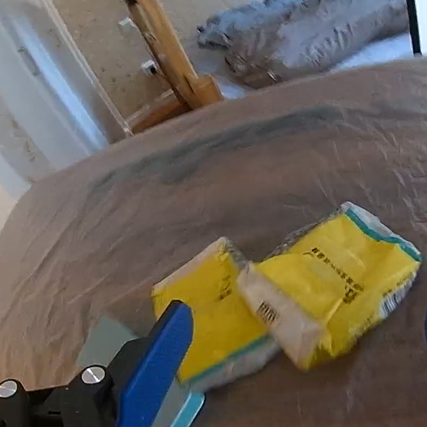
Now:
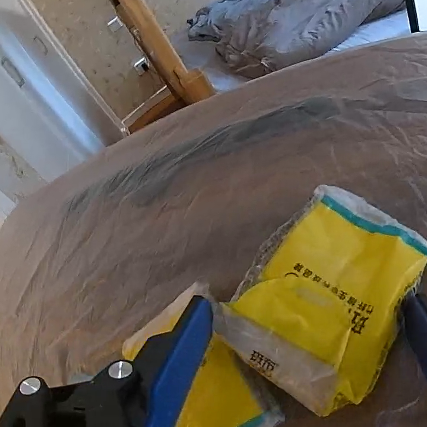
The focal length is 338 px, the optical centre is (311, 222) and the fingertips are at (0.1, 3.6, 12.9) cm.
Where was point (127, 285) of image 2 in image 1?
[155, 246]
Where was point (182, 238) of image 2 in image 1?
[207, 208]
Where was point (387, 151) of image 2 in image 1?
[379, 148]
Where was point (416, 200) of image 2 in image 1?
[399, 184]
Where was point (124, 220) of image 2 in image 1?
[152, 195]
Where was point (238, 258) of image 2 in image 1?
[255, 224]
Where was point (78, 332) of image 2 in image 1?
[102, 287]
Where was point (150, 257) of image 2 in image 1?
[178, 223]
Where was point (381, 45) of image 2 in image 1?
[382, 66]
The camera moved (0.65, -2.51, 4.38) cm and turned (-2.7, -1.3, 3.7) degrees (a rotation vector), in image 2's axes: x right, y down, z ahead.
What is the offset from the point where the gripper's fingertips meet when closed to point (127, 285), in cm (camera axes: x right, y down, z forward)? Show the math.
Match in image 1: (155, 246)
Lens distortion: too large to triangulate
Depth by eye ≈ 18.1 cm
Right of the camera ≈ -11.2 cm
Down from the camera ≈ 3.8 cm
From the fingertips = (right, down, depth) − fingertips = (-11.2, 3.8, 18.1) − (0.1, 3.6, 12.9) = (-11.3, 0.2, 5.2) cm
Would the fingertips close on that exact spot? no
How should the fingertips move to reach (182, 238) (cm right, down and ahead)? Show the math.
Match in image 1: (207, 208)
Lens distortion: small
With the camera's turn undone = (207, 208) rotated by (2.7, 1.3, -3.7) degrees = (214, 199)
Shift in y = 199 − 238 = -39 px
Pixels from centre = 199 − 222 = -23 px
Depth = (focal length × move down − pixels from centre × move ahead) / shift = (338 × (-2.51) − (-23) × 4.38) / (-39) = (-848.38 − (-100.74)) / (-39) = -747.64 / (-39) = 19.2 cm
Right of the camera ≈ -7.8 cm
Down from the camera ≈ 0.9 cm
From the fingertips = (right, down, depth) − fingertips = (-7.8, 0.9, 19.2) − (0.1, 3.6, 12.9) = (-7.9, -2.7, 6.3) cm
Would the fingertips close on that exact spot? no
